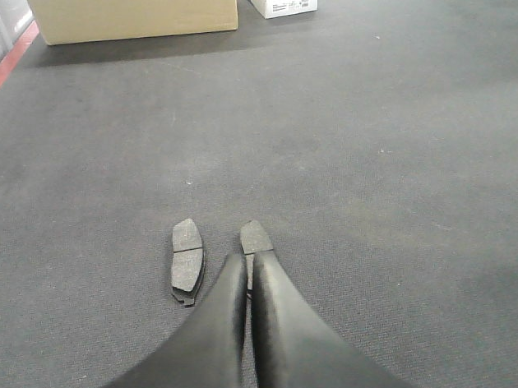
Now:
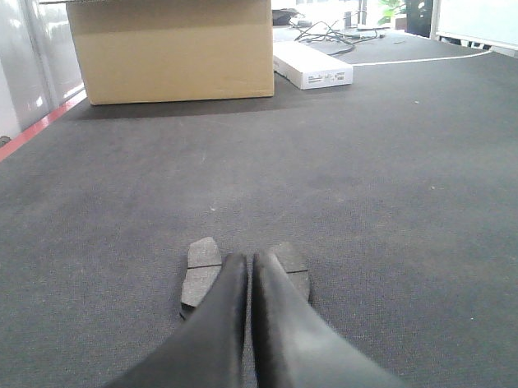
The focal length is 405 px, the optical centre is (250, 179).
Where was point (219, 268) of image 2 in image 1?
[200, 251]
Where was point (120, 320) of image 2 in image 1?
[123, 302]
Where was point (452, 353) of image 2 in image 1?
[381, 316]
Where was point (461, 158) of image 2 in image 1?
[410, 113]
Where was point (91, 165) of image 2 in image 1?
[64, 131]
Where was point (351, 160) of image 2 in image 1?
[312, 119]
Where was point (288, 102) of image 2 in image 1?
[252, 38]
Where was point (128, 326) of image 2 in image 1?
[131, 308]
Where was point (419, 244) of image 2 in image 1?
[365, 214]
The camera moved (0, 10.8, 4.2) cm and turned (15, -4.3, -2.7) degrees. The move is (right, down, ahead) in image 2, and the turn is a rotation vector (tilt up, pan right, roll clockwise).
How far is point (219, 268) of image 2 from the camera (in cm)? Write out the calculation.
Same point in image 1: (200, 251)
Lens distortion: small
With the camera's turn undone = (200, 251) rotated by (-15, 4.3, 2.7) degrees = (222, 366)
Shift in y = 366 - 268 = 98 px
Pixels from centre = 366 - 179 = 187 px
Depth = (focal length · move down - pixels from centre · move ahead) / shift = (405 · 10.8 - 187 · 4.2) / 98 = (4374 - 785.4) / 98 = 3588.6 / 98 = 36.6 cm
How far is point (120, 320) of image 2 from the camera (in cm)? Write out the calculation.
Same point in image 1: (123, 302)
Lens distortion: small
With the camera's turn undone = (123, 302) rotated by (-15, 4.3, 2.7) degrees = (134, 420)
Shift in y = 420 - 320 = 100 px
Pixels from centre = 420 - 179 = 241 px
Depth = (focal length · move down - pixels from centre · move ahead) / shift = (405 · 10.8 - 241 · 4.2) / 100 = (4374 - 1012.2) / 100 = 3361.8 / 100 = 33.6 cm
